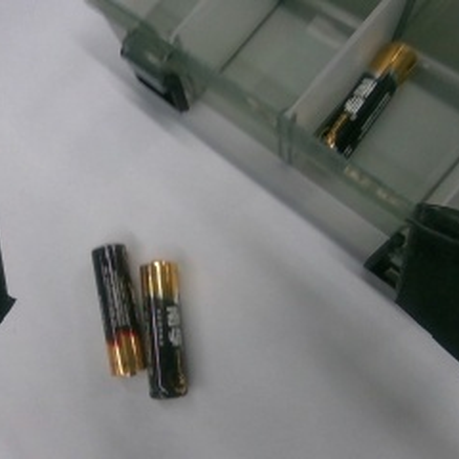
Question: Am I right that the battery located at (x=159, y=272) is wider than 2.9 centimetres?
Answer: No

